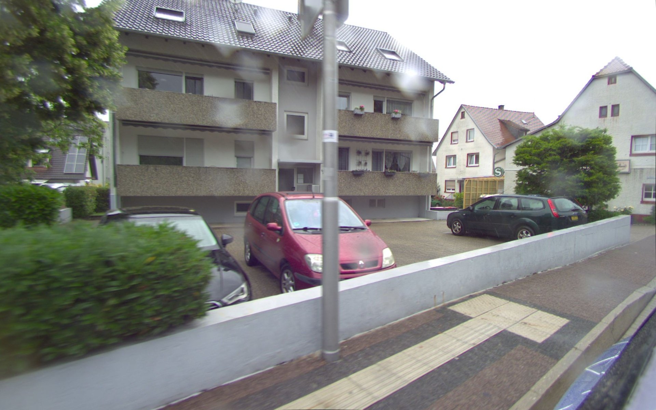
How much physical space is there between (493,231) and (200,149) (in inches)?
480

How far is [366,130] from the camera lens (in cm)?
1633

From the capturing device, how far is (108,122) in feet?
43.4

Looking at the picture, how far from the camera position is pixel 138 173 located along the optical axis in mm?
12855

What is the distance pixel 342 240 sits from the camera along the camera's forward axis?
4979mm

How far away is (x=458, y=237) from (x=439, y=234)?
0.98m

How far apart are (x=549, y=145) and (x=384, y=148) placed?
28.3 feet

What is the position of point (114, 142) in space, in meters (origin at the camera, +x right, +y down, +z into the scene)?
(-8.18, -2.18, 13.26)

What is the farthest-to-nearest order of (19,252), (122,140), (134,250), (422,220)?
(422,220)
(122,140)
(19,252)
(134,250)

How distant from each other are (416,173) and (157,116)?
40.0 ft

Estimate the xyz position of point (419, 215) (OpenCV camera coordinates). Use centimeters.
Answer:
(552, 80, 1962)

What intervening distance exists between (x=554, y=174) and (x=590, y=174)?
974mm

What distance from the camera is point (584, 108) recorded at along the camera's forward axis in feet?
74.5

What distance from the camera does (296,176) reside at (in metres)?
16.9

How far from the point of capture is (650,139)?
2060 cm

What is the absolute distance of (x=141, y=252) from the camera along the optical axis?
5.60 meters

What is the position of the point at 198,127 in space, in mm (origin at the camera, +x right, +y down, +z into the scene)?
(-5079, -2895, 13802)

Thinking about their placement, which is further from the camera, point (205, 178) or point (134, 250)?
point (205, 178)

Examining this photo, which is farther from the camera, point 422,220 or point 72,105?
point 422,220

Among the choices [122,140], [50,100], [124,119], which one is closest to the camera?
[50,100]

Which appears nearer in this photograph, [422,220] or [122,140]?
[122,140]

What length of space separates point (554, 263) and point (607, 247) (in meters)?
3.99

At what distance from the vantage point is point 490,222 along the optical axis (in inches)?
462
